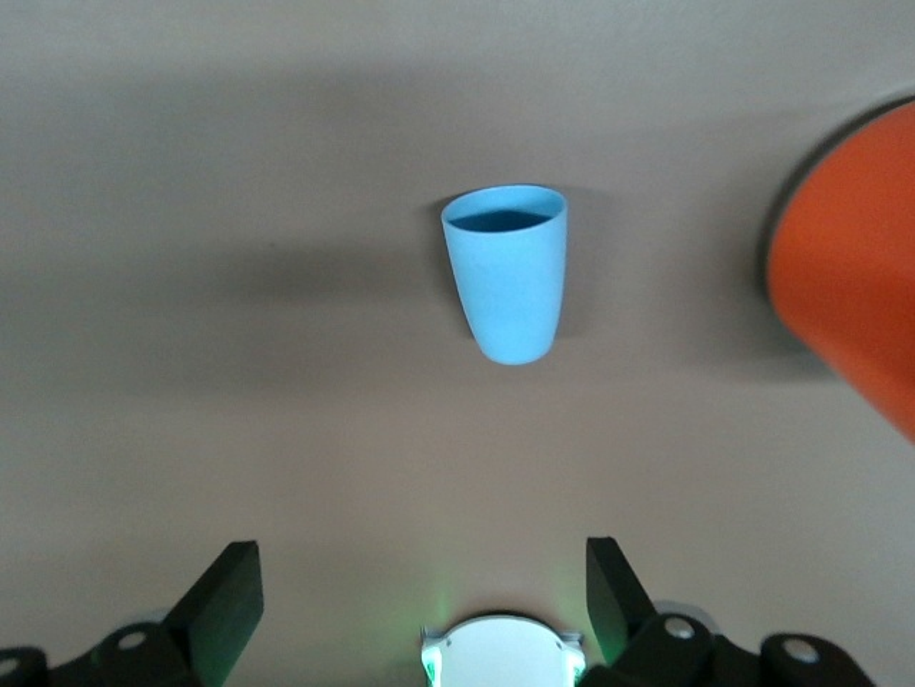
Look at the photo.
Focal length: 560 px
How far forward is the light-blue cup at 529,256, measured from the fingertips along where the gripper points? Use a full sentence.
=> The gripper's remaining advance to be level with the light-blue cup at 529,256 is 17.6 cm.
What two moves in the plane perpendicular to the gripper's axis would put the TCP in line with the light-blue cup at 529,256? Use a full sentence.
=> The alignment correction needed for the light-blue cup at 529,256 in the gripper's frame is 5.3 cm right and 9.3 cm up.
